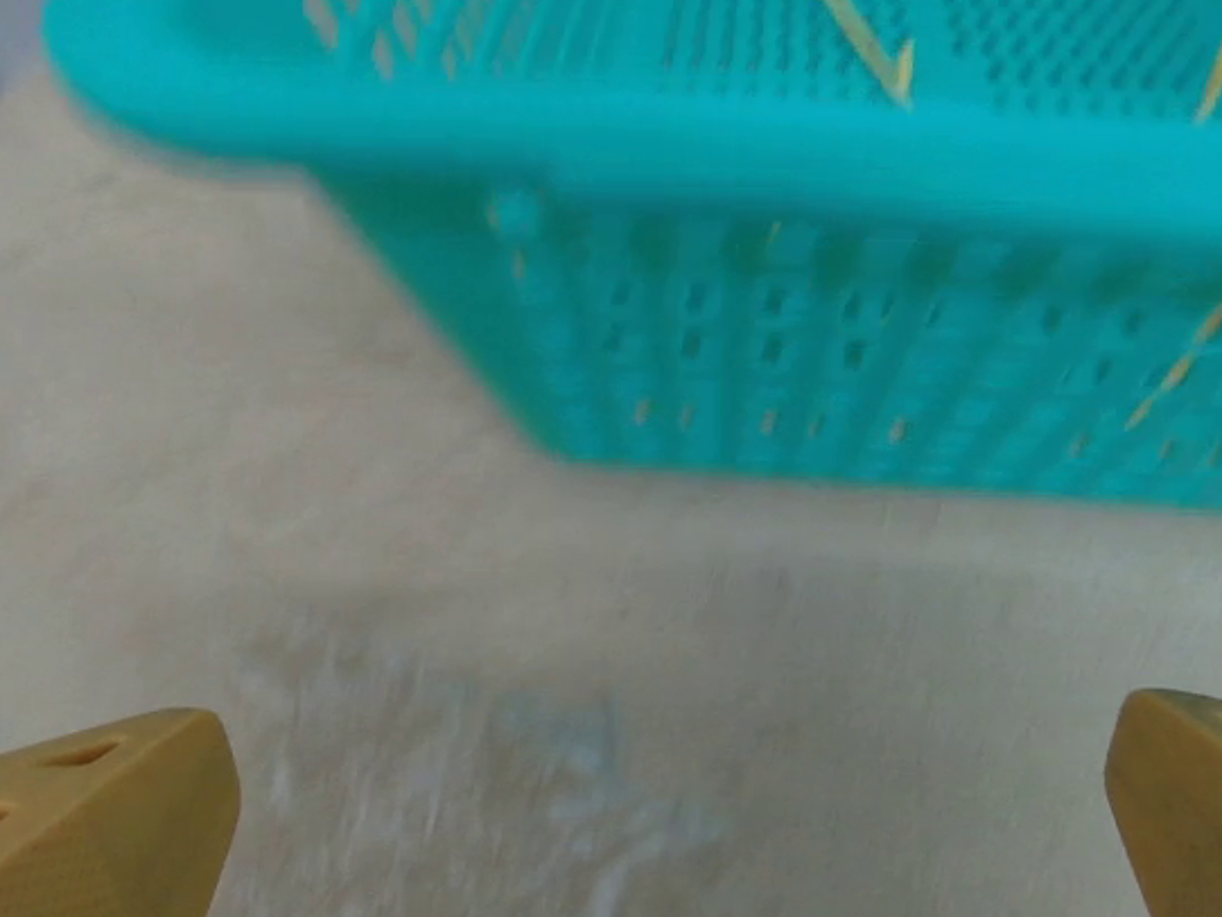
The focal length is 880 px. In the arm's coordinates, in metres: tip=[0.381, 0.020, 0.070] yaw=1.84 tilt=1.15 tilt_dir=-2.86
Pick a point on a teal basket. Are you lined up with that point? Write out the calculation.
Teal basket: pixel (597, 123)
Spot straight below the gripper: (667, 863)
Gap right in the image ≈ -0.005 m
Gap up in the image ≈ 0.034 m
Image right, in the arm's axes = (cos(yaw), sin(yaw)) = (cos(1.84), sin(1.84)) = (-0.266, 0.964)
Image up, in the arm's axes = (-sin(yaw), cos(yaw)) = (-0.964, -0.266)
Move = gap right · image right + gap up · image up = -0.005 · (-0.266, 0.964) + 0.034 · (-0.964, -0.266) = (-0.031, -0.014) m
New position = tip + move = (0.381, 0.020) + (-0.031, -0.014) = (0.350, 0.006) m
Length of the move = √((-0.031)² + (-0.014)²) = 0.034 m
Lined up (within 0.02 m)? 0.034 ≥ 0.02, so no
